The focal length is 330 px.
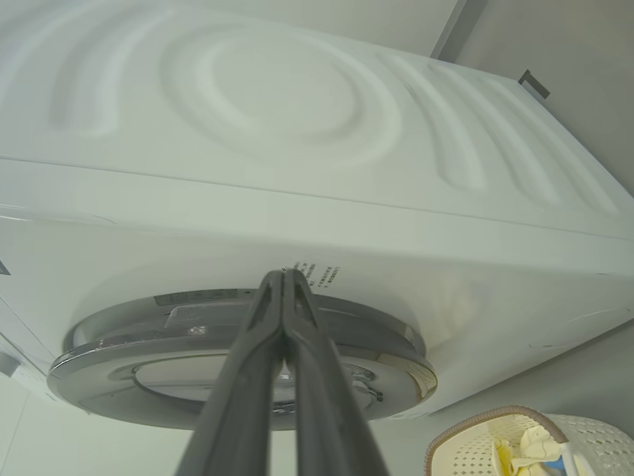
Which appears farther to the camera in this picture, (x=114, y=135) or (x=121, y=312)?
(x=121, y=312)

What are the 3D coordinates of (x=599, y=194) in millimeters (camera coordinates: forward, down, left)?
(338, -43, -276)

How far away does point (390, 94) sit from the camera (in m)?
0.322

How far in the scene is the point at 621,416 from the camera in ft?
1.443

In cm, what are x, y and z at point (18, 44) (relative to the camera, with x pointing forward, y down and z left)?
(21.2, -14.1, 21.6)

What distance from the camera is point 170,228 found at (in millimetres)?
169

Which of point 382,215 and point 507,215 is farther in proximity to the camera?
point 507,215

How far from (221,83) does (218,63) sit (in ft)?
0.094

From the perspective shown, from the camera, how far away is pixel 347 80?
310 millimetres

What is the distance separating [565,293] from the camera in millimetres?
287

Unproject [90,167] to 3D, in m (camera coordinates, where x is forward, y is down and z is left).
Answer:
(0.172, -0.039, 0.125)

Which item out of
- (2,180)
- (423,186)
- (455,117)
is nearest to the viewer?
(2,180)

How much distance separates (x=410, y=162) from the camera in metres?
0.265

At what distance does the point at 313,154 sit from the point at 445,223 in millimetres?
104

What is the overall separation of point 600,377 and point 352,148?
50.3 centimetres

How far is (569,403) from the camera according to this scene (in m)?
0.507

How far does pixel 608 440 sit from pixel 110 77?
1.857ft

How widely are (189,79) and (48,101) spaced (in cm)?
9.5

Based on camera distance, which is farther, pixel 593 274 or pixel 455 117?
pixel 455 117

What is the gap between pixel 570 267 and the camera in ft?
0.857

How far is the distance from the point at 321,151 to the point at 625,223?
29.8cm

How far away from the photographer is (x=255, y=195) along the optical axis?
7.78 inches

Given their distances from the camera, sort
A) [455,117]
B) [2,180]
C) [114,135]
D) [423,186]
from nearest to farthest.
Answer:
[2,180] → [114,135] → [423,186] → [455,117]
